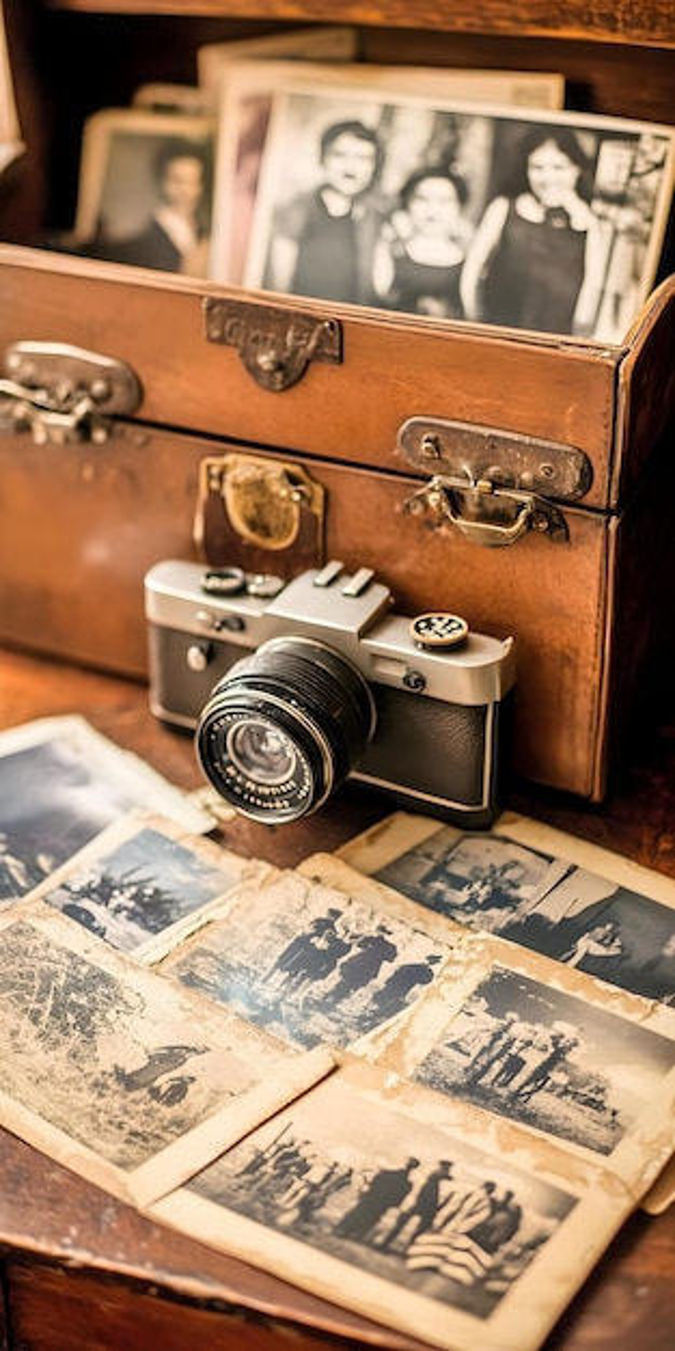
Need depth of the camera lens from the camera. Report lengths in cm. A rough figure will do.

~97 centimetres.

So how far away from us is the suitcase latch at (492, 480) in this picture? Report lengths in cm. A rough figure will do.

~97 centimetres.

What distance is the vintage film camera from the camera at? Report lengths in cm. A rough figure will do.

~97 centimetres.

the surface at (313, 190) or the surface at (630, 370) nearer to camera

The surface at (630, 370).

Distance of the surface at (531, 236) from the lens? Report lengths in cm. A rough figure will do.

~105 centimetres.

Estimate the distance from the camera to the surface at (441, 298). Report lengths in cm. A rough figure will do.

~107 centimetres.

